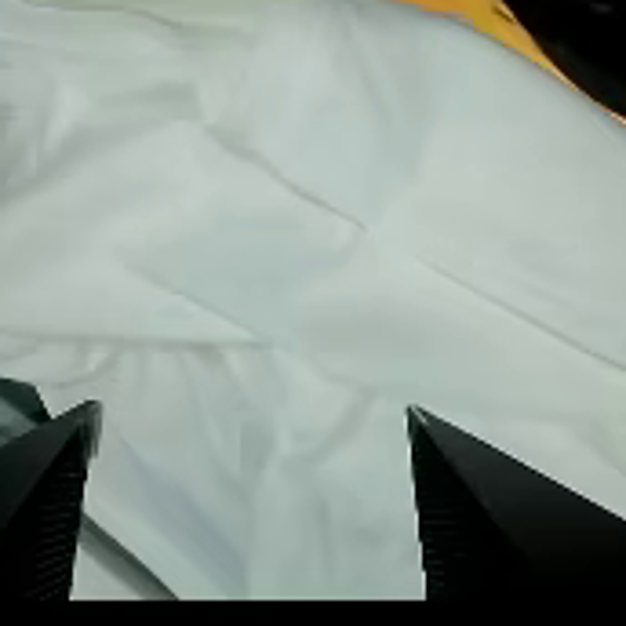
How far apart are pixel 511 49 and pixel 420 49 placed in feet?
0.12

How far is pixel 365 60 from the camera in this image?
0.34 m

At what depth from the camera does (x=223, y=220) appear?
0.39m

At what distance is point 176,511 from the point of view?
0.44m

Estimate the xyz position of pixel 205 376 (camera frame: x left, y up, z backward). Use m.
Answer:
(0.054, -0.032, -0.416)

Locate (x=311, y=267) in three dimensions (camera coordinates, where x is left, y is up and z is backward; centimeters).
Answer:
(0.1, 2.0, -36.9)

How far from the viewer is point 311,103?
0.36 metres

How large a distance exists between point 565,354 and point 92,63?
0.27m

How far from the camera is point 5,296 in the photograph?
1.570ft

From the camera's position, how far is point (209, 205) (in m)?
0.40

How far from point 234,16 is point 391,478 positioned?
0.706 ft

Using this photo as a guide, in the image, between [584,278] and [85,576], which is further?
[85,576]

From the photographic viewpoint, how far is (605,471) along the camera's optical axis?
315 millimetres

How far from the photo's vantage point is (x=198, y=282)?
40.5 cm

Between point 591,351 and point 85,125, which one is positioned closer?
point 591,351

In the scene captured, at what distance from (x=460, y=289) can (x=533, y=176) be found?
5.0cm

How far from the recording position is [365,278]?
35.4cm

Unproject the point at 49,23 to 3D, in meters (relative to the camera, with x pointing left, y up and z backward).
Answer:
(0.137, 0.151, -0.429)

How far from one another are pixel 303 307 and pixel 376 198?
2.30 inches

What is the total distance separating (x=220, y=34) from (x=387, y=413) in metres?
0.19

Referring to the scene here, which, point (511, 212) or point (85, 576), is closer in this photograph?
point (511, 212)
